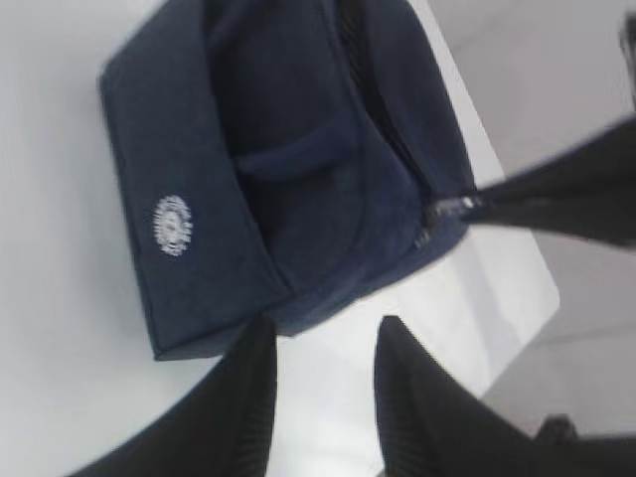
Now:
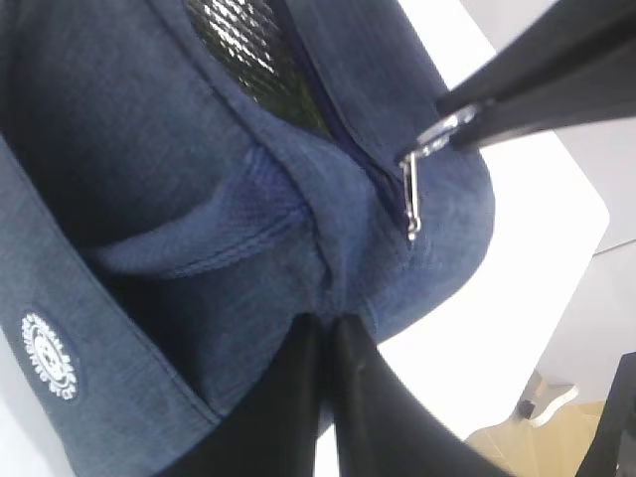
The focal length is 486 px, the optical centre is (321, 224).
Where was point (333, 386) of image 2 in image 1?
on the gripper
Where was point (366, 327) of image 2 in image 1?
on the gripper
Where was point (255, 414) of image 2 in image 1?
on the gripper
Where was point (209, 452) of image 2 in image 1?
on the gripper
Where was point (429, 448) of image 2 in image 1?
on the gripper
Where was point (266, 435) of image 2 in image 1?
on the gripper
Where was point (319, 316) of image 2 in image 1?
moved
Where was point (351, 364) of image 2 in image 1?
on the gripper
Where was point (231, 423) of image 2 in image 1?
on the gripper
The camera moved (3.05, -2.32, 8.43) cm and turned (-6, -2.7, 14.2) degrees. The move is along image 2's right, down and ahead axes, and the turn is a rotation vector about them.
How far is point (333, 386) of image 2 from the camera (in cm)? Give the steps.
In image 1: it moves with the camera, so can't triangulate
Depth by eye ≈ 10.3 cm
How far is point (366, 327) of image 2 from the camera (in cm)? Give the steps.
In image 1: it moves with the camera, so can't triangulate
Depth by eye ≈ 11.4 cm
